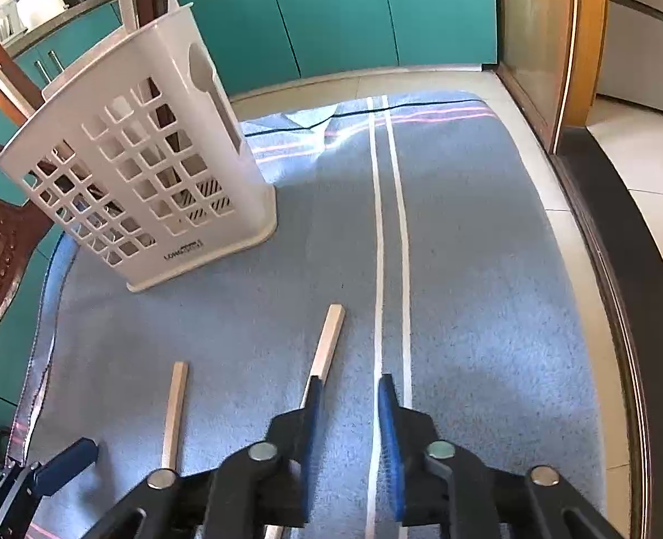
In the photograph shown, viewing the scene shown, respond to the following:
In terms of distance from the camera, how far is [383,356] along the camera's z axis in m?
0.149

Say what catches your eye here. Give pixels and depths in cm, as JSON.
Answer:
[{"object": "white slotted utensil basket", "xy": [142, 162], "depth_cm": 15.3}]

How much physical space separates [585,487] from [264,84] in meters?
1.578

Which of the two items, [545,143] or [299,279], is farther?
[545,143]

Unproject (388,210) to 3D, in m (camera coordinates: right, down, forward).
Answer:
(0.033, -0.035, 0.195)

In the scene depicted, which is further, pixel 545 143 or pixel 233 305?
pixel 545 143

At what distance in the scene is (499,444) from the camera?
0.361 ft

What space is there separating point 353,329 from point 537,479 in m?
0.113

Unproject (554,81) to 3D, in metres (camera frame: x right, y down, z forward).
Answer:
(0.568, -0.515, 0.654)

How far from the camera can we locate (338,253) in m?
0.189

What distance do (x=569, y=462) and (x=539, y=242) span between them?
10.9 centimetres

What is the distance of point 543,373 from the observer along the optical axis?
119 millimetres

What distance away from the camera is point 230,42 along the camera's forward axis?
45.00 inches

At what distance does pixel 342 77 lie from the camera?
1.271 meters

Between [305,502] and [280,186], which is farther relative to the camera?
[280,186]

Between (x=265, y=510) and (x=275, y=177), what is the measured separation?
0.224 metres

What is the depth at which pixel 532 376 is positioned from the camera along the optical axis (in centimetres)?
12.0

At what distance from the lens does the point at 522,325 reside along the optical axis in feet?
0.441
